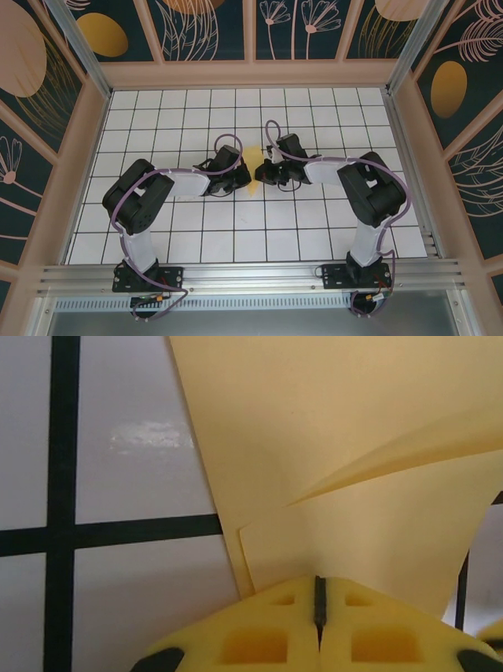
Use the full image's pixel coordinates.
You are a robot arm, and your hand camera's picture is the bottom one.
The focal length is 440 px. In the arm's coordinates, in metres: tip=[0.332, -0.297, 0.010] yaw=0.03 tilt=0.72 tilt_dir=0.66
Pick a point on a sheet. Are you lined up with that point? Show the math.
Sheet: pixel (327, 359)
Going straight down, the gripper lands at: (312, 595)
Gap right in the image: about 0.003 m
Gap up in the image: about 0.051 m
Image right, in the arm's axes = (cos(yaw), sin(yaw)) = (cos(0.03), sin(0.03)) = (1.000, 0.030)
Image up, in the arm's axes = (-sin(yaw), cos(yaw)) = (-0.030, 1.000)
Move = gap right * image right + gap up * image up = 0.003 * (1.000, 0.030) + 0.051 * (-0.030, 1.000) = (0.001, 0.051) m
Target = tip + move = (0.332, -0.297) + (0.001, 0.051) = (0.333, -0.246) m
Length of the move = sqrt(0.001^2 + 0.051^2) = 0.051 m
Lined up (within 0.02 m)? 0.051 >= 0.02, so no
